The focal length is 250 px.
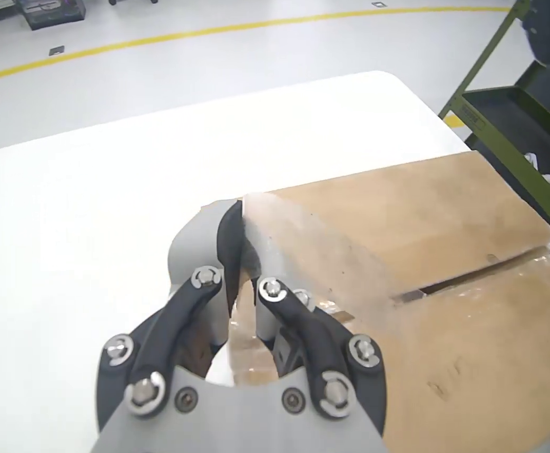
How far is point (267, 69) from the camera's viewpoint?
168.6 cm

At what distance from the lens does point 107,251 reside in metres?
0.35

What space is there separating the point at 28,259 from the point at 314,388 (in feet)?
1.55

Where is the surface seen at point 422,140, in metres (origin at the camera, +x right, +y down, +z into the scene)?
(0.303, -0.177, 0.546)

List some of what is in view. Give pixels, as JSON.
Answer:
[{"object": "green-framed cart", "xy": [519, 116]}]

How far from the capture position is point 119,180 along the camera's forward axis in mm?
418

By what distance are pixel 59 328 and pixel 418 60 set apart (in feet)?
8.39

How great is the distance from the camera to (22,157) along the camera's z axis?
0.42m

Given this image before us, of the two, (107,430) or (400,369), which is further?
(400,369)

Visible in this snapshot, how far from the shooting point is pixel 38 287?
31.4 centimetres

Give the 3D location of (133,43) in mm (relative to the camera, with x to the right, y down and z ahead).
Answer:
(-1055, -1383, 1702)

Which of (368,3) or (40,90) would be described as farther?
(368,3)

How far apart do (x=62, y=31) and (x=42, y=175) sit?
2.41 meters

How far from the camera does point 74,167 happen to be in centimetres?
42.1

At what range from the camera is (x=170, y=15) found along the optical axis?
196.1 cm

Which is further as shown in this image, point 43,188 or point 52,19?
point 52,19

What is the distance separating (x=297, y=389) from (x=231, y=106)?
57.8cm

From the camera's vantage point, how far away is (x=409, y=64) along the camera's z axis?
1901 millimetres
